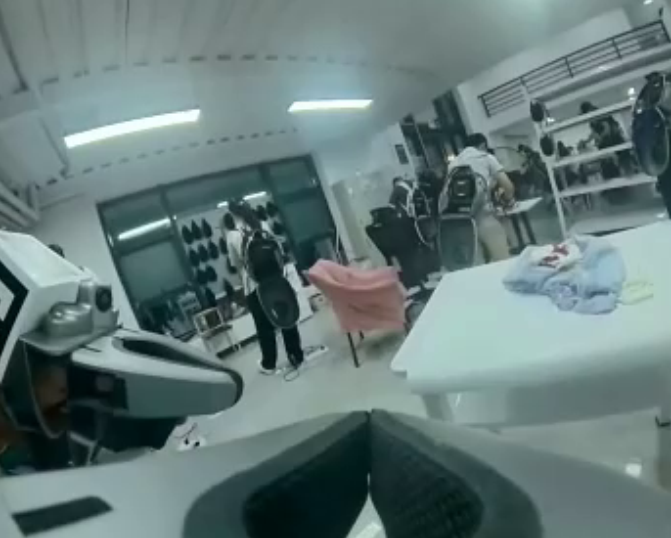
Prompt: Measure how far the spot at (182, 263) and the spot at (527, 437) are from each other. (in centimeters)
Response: Around 421.1 centimeters

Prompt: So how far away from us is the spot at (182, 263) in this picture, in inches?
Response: Around 154.4 inches

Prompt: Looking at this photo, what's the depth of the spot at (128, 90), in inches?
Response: Around 81.6 inches

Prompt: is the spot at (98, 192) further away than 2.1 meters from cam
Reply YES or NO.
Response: YES

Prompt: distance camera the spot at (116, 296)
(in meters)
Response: Around 3.351 meters

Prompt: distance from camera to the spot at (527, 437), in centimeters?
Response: Around 95.9 centimeters

